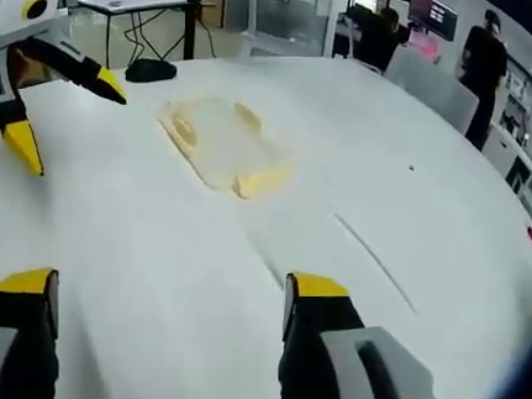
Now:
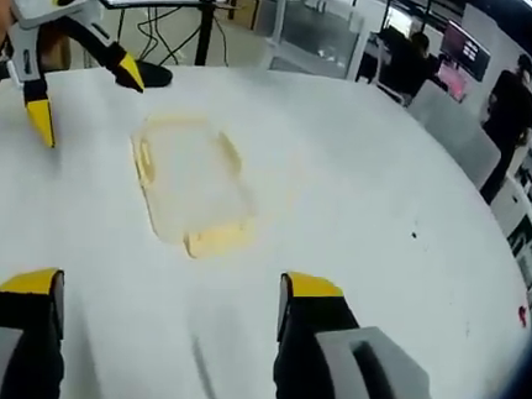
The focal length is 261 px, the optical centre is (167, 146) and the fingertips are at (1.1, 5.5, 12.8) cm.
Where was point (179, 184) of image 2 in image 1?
[215, 146]
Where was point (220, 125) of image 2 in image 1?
[234, 98]
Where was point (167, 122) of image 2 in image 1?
[188, 102]
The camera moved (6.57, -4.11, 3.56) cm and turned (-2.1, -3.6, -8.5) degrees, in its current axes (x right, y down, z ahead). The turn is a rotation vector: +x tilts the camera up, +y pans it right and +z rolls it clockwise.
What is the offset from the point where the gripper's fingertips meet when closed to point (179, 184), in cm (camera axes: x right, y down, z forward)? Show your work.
Same point in image 1: (215, 146)
Lens distortion: small
With the camera's turn undone = (215, 146) rotated by (2.1, 3.6, 8.5) degrees = (232, 145)
Disparity in x = 232 − 179 = 53 px
Pixels from centre = 232 − 167 = 65 px
Depth = (focal length × move right − pixels from centre × move ahead) ÷ disparity = (261 × 6.57 − 65 × 3.56) ÷ 53 = (1714.77 − 231.4) ÷ 53 = 1483.37 ÷ 53 = 28.0 cm
Right of the camera = (x − centre x) × depth ÷ focal length = (179 − 167) × 28.0 ÷ 261 = 1.3 cm
Down from the camera = (y − centre y) × depth ÷ focal length = (184 − 146) × 28.0 ÷ 261 = 4.1 cm
From the fingertips = (right, down, depth) − fingertips = (1.3, 4.1, 28.0) − (1.1, 5.5, 12.8) = (0.2, -1.4, 15.2) cm
Between the fingers? no
